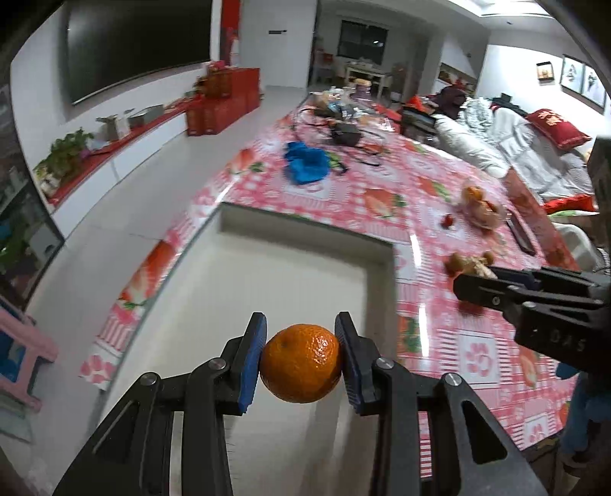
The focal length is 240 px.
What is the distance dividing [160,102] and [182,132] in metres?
0.414

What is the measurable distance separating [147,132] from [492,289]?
6.376ft

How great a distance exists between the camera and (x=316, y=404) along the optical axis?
16.3 centimetres

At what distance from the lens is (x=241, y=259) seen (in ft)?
0.825

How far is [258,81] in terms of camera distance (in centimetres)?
221.6

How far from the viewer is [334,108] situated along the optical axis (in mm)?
903

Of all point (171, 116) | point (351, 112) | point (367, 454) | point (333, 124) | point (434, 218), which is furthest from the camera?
point (171, 116)

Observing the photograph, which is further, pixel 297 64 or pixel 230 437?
pixel 297 64

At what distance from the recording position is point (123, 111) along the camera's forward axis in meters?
1.130

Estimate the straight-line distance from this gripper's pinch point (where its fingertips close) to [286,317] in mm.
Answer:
85

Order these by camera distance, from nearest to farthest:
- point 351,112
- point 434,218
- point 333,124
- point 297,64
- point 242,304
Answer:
point 242,304 < point 434,218 < point 333,124 < point 351,112 < point 297,64

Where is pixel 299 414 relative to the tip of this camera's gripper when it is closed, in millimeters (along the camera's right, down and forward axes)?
(0, 87, 26)

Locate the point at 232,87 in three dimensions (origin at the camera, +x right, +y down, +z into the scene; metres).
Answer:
(-0.655, -1.688, 1.763)

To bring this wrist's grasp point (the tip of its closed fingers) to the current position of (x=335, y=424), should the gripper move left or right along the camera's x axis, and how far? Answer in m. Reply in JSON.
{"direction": "right", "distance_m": 0.029}

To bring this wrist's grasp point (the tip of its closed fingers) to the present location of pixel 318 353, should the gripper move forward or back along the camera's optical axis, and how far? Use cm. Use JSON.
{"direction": "back", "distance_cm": 4.1}

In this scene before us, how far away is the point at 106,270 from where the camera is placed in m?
0.823

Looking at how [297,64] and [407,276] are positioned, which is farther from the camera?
[297,64]

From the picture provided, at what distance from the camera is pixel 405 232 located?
31.3 cm

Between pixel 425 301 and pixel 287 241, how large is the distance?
177 millimetres

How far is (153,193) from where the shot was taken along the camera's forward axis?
3.876ft

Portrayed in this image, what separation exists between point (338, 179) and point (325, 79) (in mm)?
5588

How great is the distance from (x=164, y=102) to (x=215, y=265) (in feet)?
7.635

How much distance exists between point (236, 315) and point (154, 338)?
0.082 metres

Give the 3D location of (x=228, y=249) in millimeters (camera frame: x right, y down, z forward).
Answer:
(-80, -13, 258)

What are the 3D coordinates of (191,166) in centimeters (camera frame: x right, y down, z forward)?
(-74.9, -65.5, 141.0)

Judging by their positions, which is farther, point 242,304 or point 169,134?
point 169,134

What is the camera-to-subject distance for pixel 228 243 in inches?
10.37
